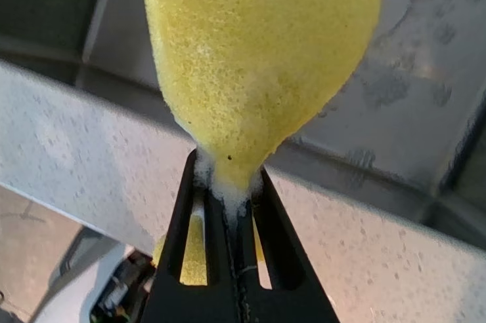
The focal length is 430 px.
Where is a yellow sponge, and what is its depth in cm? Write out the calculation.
Location: (264, 4)
Endpoints: (156, 65), (356, 65)
Apparent size = 356 - 156 = 200 px
Physical size ≈ 4.7 cm
Depth = focal length · physical size / apparent size = 430 · 4.7 / 200 = 10.1 cm
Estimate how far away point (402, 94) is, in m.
0.471
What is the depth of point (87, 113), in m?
0.349
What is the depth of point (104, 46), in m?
0.563
